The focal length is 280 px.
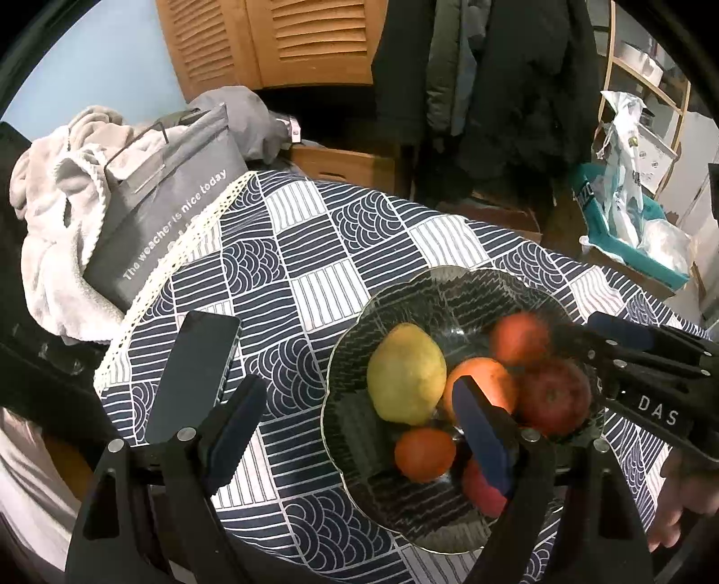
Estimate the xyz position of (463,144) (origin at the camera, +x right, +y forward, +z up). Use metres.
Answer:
(0.198, 0.425, 0.294)

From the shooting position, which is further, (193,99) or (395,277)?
(193,99)

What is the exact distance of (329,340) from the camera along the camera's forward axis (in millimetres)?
265

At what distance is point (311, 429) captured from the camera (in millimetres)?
221

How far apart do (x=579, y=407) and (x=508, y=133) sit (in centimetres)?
46.1

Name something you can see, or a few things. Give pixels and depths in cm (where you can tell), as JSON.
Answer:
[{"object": "glass bowl", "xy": [454, 281]}, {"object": "table", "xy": [315, 252], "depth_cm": 32.0}, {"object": "phone", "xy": [193, 373], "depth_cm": 23.7}, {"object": "dark red apple", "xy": [555, 395], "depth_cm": 16.0}, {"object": "pale blanket", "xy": [50, 216]}, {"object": "yellow fruit", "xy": [407, 375], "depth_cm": 19.1}]

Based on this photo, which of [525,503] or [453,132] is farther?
[453,132]

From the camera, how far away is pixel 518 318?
0.199m

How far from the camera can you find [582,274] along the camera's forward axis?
0.251 metres

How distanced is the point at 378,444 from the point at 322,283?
17.5 centimetres

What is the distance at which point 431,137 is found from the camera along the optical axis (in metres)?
0.478

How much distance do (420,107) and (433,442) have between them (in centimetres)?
54.5

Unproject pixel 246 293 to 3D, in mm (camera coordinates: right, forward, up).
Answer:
(-126, 295, 11)

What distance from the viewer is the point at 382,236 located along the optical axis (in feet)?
1.028

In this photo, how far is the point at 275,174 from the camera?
14.73 inches

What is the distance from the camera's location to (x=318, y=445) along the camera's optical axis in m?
0.212

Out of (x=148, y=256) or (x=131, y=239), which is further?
(x=148, y=256)

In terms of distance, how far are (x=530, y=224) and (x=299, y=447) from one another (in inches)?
28.49
